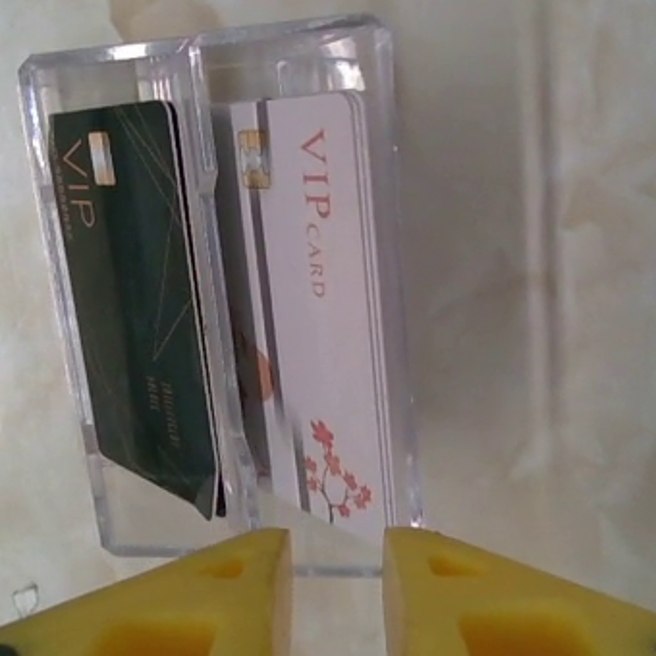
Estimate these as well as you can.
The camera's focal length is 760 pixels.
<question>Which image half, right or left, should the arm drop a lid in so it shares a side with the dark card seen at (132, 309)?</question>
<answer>Left</answer>
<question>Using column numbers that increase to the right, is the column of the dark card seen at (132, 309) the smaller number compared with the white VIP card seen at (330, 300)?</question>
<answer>Yes</answer>
